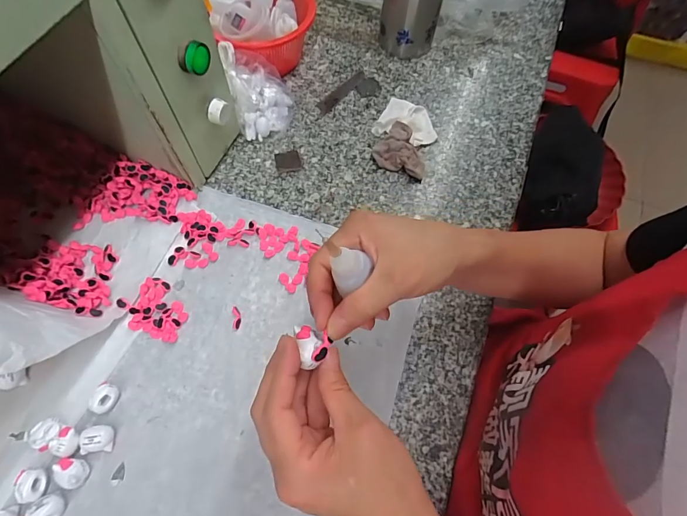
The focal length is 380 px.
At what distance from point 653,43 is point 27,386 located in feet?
7.323

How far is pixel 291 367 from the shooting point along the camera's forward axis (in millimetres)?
224

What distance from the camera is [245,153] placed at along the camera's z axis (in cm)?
48.7

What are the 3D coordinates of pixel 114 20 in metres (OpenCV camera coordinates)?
(-0.162, -0.167, 0.271)

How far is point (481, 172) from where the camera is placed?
1.597ft

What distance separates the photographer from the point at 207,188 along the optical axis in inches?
18.11

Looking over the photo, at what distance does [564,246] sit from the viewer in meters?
0.328

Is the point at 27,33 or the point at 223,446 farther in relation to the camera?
the point at 223,446

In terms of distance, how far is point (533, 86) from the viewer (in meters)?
0.552

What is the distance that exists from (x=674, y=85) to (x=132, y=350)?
2195 mm

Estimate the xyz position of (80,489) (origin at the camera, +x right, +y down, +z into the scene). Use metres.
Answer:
(-0.224, 0.197, 0.328)

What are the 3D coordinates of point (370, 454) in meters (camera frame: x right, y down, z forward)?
(0.015, 0.107, 0.209)

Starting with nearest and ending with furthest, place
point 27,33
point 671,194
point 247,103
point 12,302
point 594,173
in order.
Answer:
point 27,33 → point 12,302 → point 247,103 → point 594,173 → point 671,194

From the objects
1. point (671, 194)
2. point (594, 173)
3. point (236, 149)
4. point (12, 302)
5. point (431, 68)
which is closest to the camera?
point (12, 302)

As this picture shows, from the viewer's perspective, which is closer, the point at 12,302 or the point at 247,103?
the point at 12,302

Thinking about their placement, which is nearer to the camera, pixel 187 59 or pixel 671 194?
pixel 187 59

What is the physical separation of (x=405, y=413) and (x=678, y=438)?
0.229 metres

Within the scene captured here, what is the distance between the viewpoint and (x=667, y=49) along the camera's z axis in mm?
1589

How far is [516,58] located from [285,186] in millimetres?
407

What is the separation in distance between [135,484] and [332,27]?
0.628 m

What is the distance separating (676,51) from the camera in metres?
1.589

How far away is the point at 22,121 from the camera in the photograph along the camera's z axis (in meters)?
0.425

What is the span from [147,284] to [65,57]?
0.258 m
